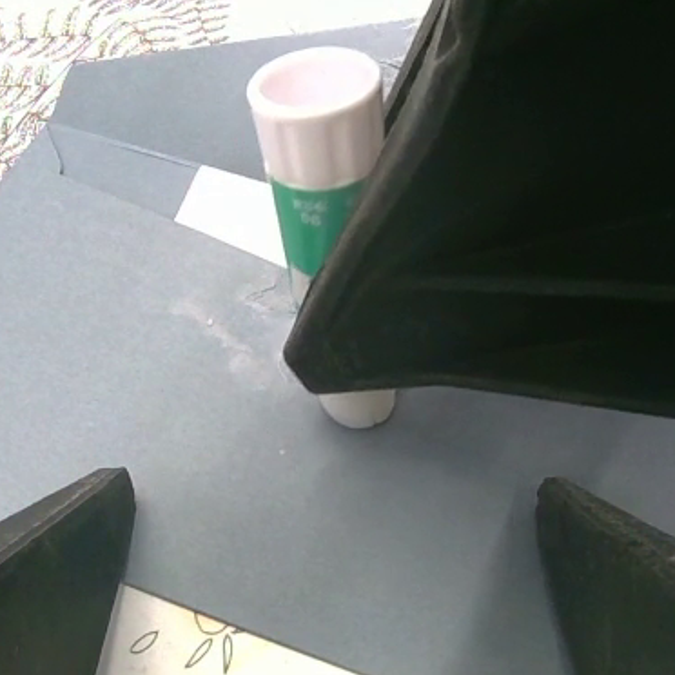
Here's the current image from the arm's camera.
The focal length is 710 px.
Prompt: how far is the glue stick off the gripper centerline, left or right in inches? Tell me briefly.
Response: Probably 0.1 inches left.

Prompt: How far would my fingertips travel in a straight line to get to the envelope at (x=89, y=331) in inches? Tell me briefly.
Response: About 2.9 inches.

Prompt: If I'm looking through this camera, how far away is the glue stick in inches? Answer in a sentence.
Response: Its depth is about 4.0 inches.

